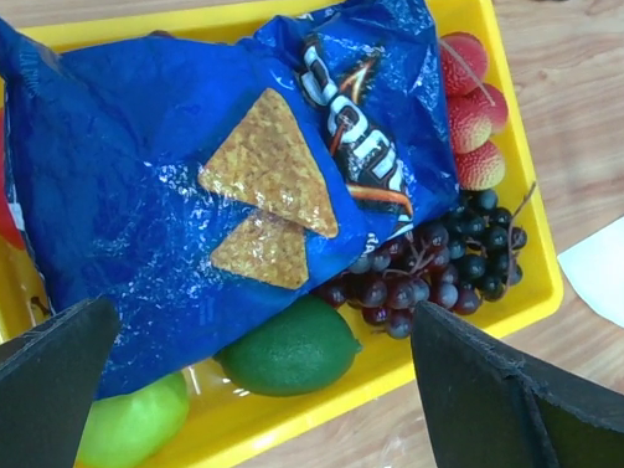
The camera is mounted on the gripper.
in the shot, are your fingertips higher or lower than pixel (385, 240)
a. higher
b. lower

b. lower

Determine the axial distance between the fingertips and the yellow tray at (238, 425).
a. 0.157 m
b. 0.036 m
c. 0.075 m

b. 0.036 m

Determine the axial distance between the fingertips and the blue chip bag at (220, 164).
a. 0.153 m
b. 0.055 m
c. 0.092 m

c. 0.092 m

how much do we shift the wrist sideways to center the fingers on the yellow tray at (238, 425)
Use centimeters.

1.2 cm left

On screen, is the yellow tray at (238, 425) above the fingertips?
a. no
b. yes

a. no

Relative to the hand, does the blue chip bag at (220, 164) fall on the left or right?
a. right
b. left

b. left

